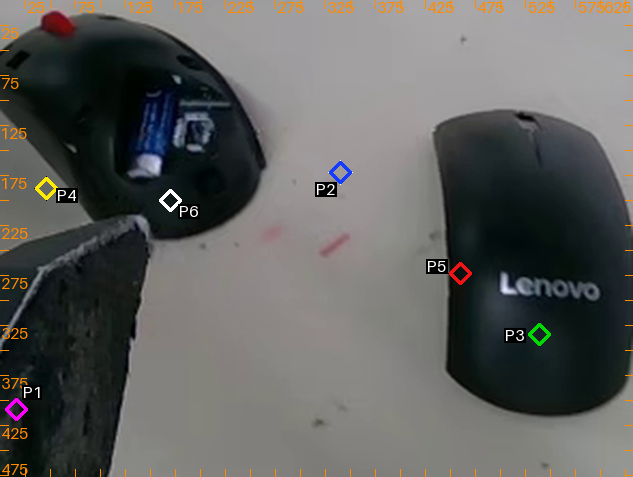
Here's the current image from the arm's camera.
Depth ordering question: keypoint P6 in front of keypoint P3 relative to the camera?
No

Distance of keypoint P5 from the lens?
~23.0 centimeters

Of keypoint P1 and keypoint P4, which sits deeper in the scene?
Keypoint P4

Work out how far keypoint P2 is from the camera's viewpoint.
~28.4 centimeters

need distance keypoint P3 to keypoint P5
~2.7 centimeters

